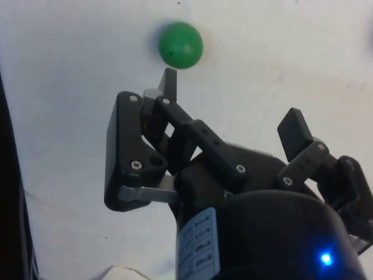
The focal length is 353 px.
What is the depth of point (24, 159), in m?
0.475
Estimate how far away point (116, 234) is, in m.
0.591
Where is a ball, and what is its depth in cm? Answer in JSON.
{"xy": [181, 45], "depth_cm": 33.2}
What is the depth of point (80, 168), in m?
0.488
